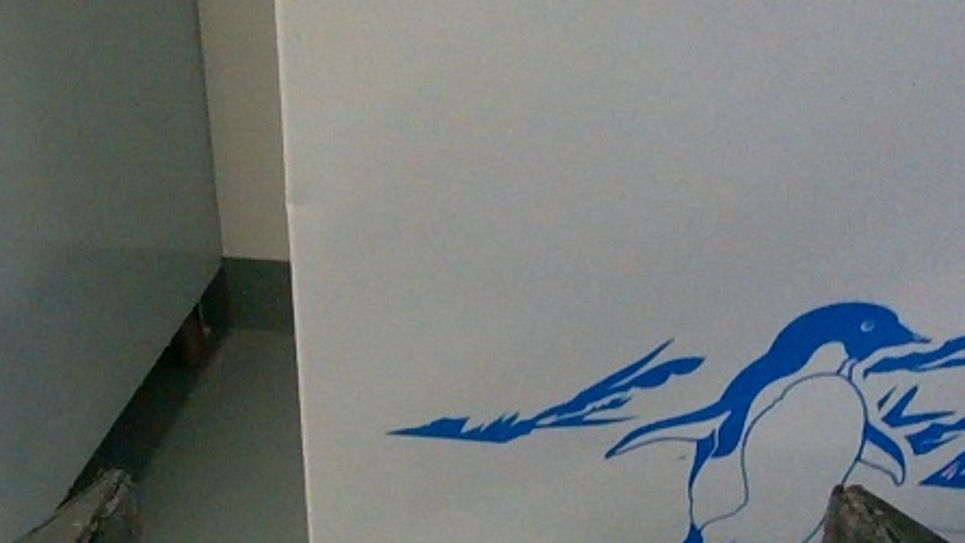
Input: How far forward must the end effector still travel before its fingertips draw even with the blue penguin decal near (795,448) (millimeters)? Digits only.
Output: 164
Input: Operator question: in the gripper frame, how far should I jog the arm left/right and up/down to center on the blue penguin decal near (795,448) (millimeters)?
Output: right by 130 / down by 119
